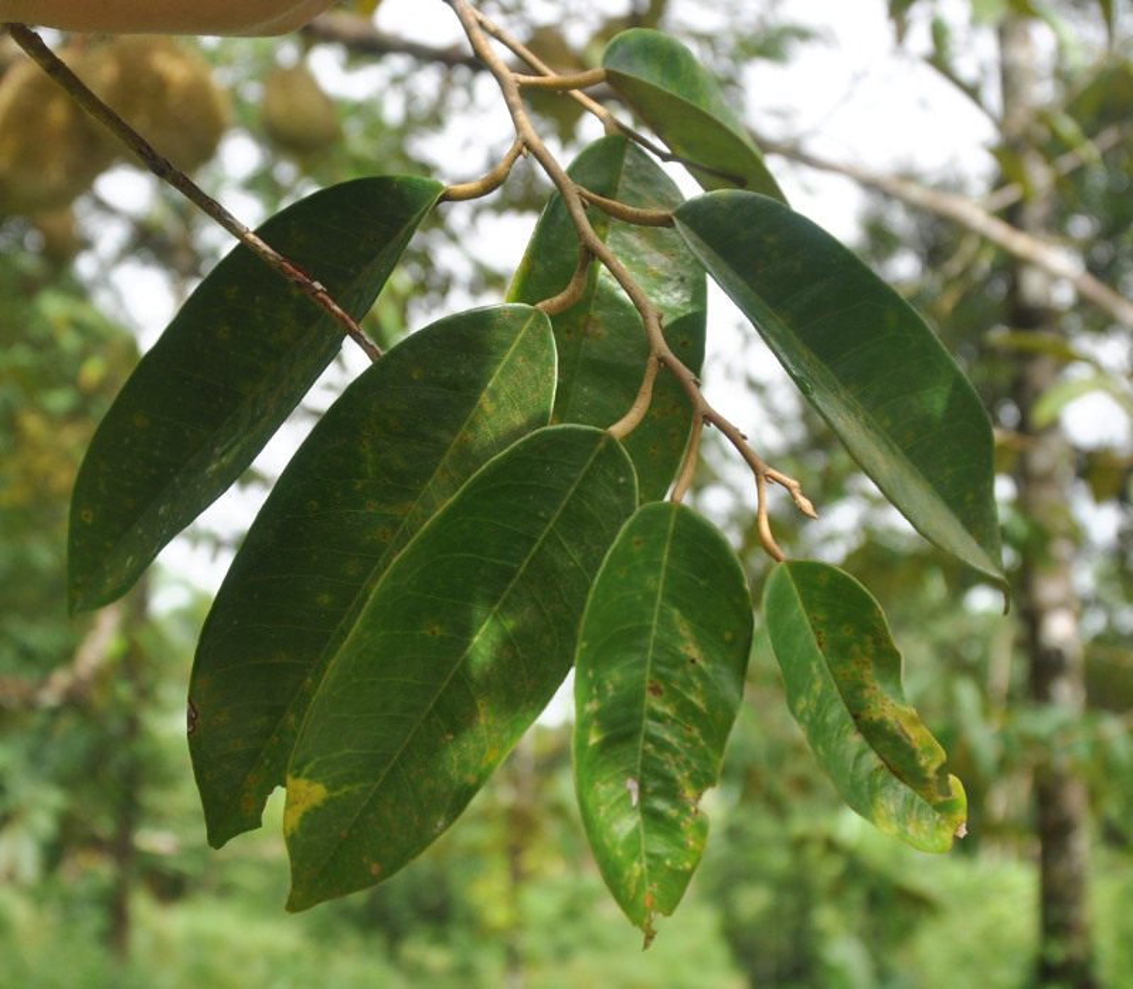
Q: Give the depth of the leaf cluster at pixel (530, 503) relative to the camera. Round it.
A: 38cm.
Q: Give the depth of the green leaf at pixel (350, 536) relative to the camera. Round it.
A: 39cm.
Q: Give the depth of the small side branch at pixel (564, 80) relative to the camera. Round it.
A: 44cm.
